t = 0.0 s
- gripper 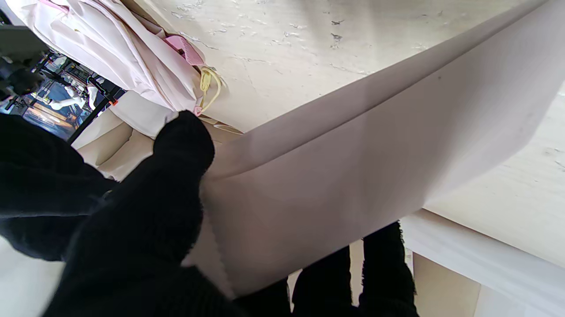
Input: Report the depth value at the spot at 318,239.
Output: around 4.5 in
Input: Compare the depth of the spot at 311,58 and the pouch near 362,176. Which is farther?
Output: the spot at 311,58
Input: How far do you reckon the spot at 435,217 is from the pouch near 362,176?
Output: around 15.4 in
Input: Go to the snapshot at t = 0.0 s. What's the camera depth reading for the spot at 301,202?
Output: around 4.4 in
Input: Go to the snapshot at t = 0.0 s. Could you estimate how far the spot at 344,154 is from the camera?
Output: around 4.5 in
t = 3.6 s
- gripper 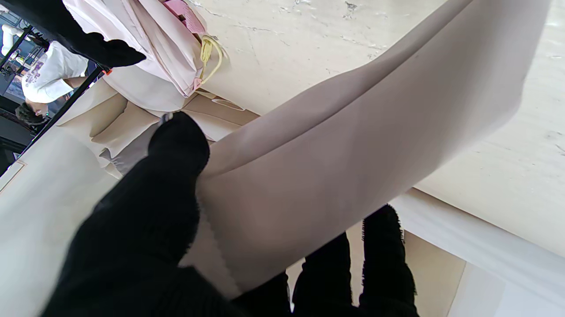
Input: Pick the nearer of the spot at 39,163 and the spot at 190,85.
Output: the spot at 190,85
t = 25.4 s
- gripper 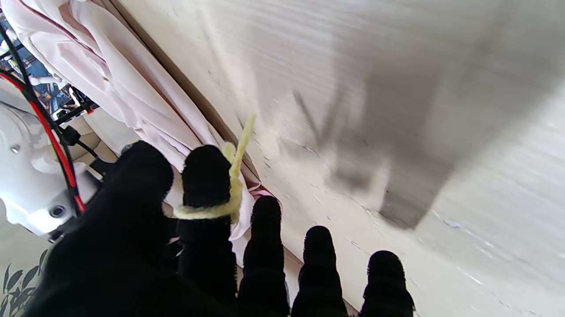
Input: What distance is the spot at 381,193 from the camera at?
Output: around 5.7 in
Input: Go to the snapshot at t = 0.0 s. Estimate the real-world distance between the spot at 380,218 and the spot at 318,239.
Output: around 1.3 in
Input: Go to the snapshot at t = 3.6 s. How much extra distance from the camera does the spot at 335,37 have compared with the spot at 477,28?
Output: around 5.0 in
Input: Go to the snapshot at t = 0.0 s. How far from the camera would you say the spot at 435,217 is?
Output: around 16.2 in
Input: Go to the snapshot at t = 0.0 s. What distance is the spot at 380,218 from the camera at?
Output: around 4.7 in
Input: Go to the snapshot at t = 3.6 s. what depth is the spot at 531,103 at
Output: around 6.9 in
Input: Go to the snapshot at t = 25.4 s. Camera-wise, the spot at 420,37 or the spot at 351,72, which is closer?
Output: the spot at 420,37
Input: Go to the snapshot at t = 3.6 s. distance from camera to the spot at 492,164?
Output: around 10.3 in
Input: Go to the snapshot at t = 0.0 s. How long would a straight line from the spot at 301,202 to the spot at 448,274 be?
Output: around 16.2 in
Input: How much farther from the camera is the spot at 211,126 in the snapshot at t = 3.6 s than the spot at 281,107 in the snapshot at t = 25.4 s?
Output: 20.3 in
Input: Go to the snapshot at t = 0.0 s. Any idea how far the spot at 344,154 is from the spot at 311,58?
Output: around 6.7 in
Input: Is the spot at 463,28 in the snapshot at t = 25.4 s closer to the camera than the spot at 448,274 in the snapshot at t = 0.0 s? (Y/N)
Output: Y
